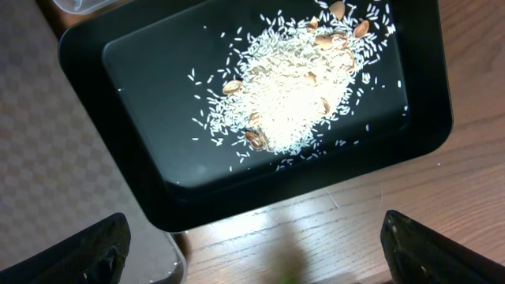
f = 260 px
Centering the tool tip on the black tray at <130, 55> calls for a sideways translation of 11 cm left.
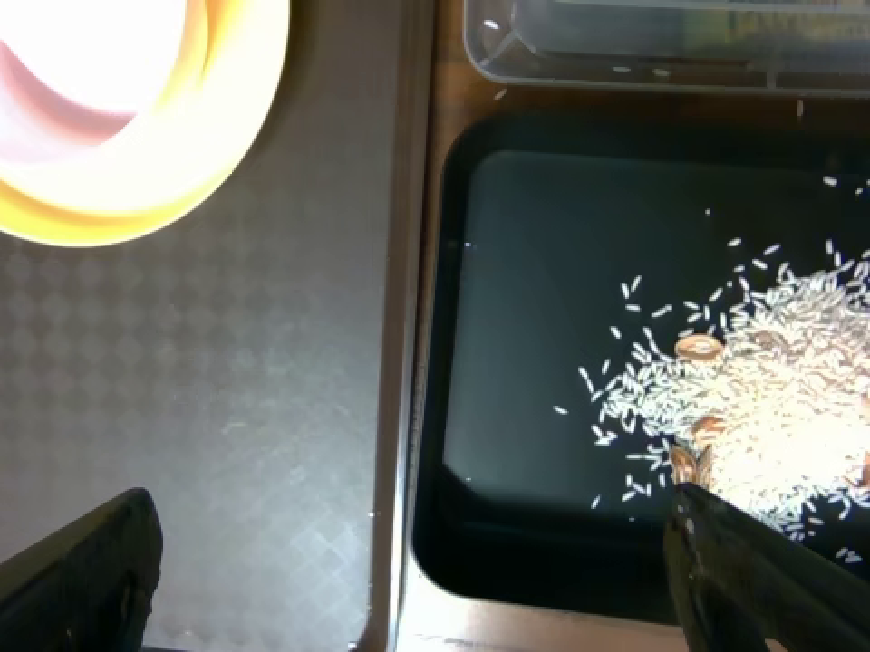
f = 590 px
Centering the tool tip on the bowl at <251, 53> calls for a sideways translation of 6 cm left.
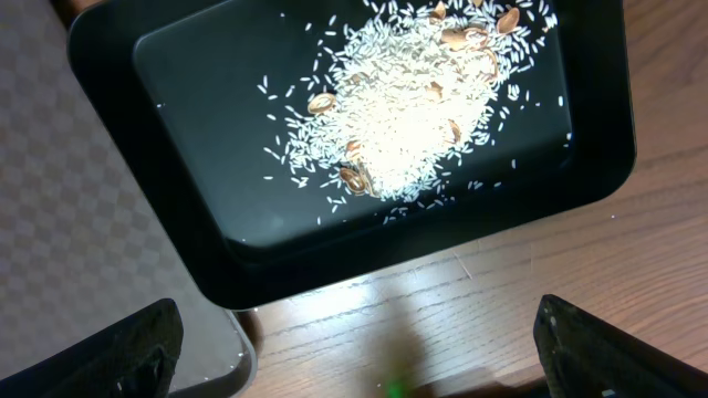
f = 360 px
Centering the tool tip on the black tray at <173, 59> calls for a sideways translation of 11 cm left.
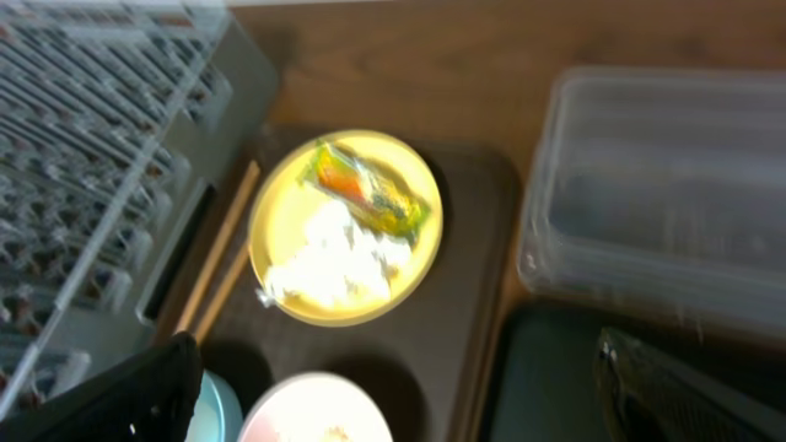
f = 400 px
Centering the tool tip on the cream-white bowl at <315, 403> calls for a sideways translation of 6 cm left.
